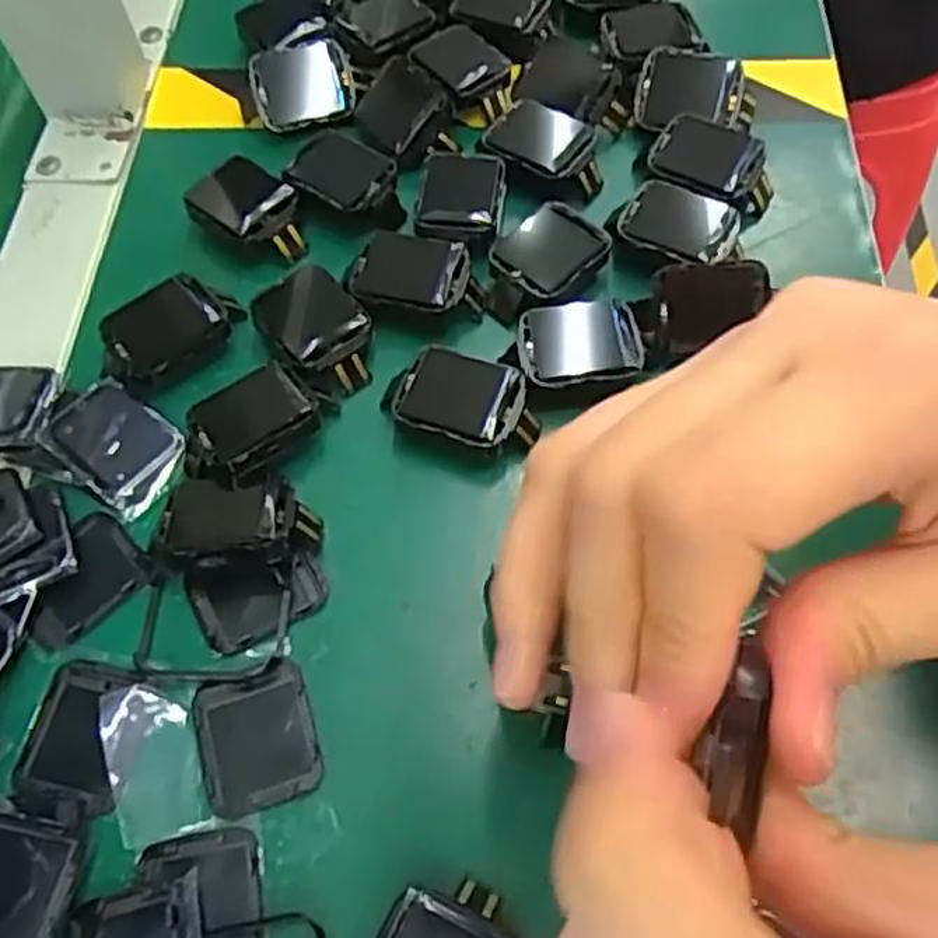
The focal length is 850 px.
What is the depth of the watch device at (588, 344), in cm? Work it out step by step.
Edge pixels: (517, 352), (641, 334)
Real size: about 4.3 cm
Size in the image = sqrt((641 - 517)^2 + (352 - 334)^2) = 125 px
Distance = focal length * real size / size in the image = 850 * 4.3 / 125 = 29.2 cm
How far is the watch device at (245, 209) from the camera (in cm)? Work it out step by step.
Edge pixels: (192, 185), (305, 255)
Real size: about 5.2 cm
Size in the image = sqrt((305 - 192)^2 + (255 - 185)^2) = 133 px
Distance = focal length * real size / size in the image = 850 * 5.2 / 133 = 33.2 cm
